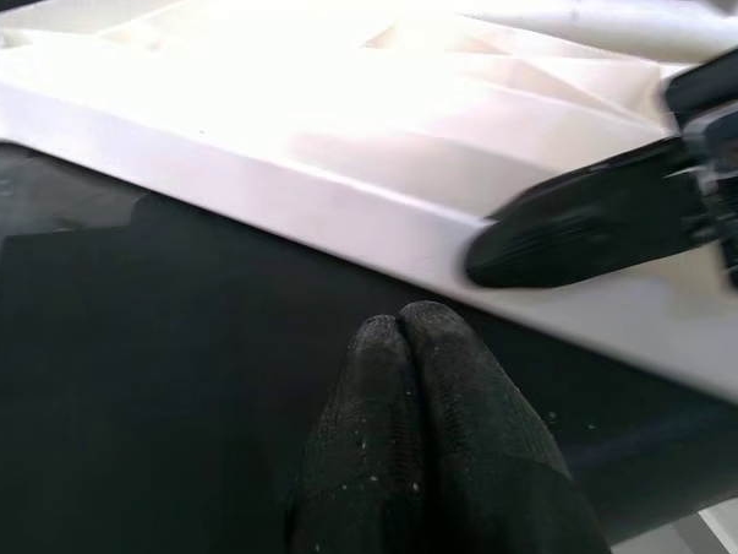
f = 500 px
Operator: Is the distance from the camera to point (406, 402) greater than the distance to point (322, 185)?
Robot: nope
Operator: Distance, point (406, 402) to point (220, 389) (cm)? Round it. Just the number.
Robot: 11
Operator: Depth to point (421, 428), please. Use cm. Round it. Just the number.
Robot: 7
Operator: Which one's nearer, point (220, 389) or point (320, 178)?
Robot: point (220, 389)
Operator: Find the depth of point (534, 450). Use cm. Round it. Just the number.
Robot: 6
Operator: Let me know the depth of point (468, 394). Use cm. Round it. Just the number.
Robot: 7
